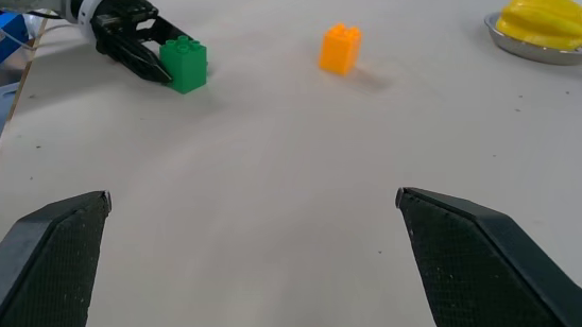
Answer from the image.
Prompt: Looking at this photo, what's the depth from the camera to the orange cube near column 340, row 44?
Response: Roughly 16.9 in

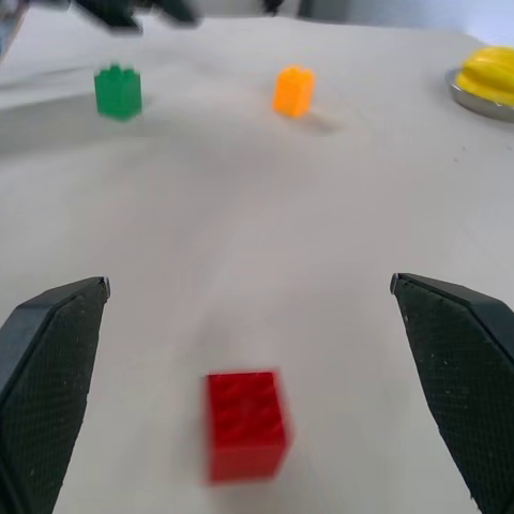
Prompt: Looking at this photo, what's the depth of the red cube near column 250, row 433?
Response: Roughly 6.4 in

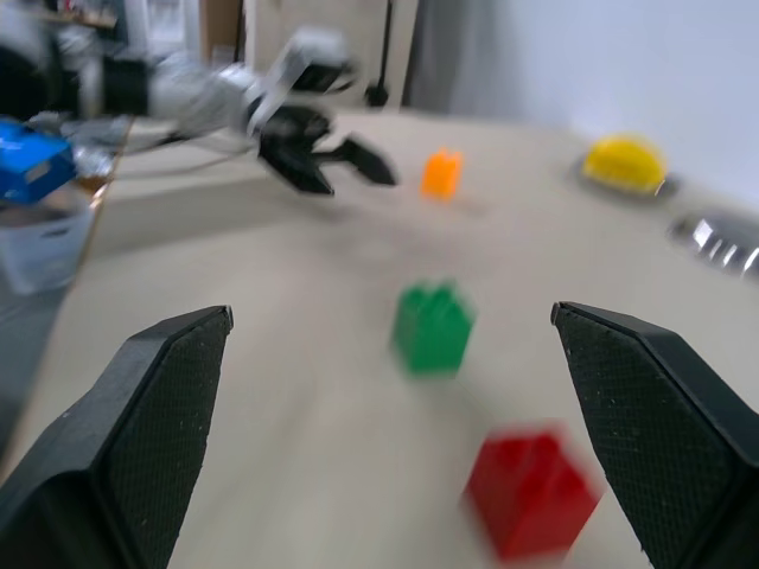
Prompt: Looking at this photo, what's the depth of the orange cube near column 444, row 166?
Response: Roughly 19.1 in

